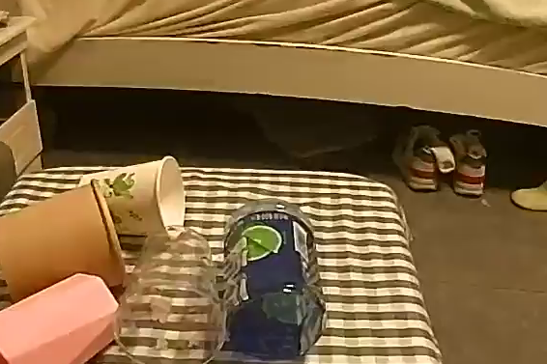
Toward the pink faceted cup at x=44, y=340, does the brown paper cup at x=57, y=243 need to move up or down in the image?
Answer:
Down.
Getting the white printed paper cup at x=139, y=195 to the blue bottle-like container at x=274, y=292 means moving it which way on screen, right or left?
Answer:
Right.
From this view, does the blue bottle-like container at x=274, y=292 appear wider than 0.03 m?
Answer:
Yes.
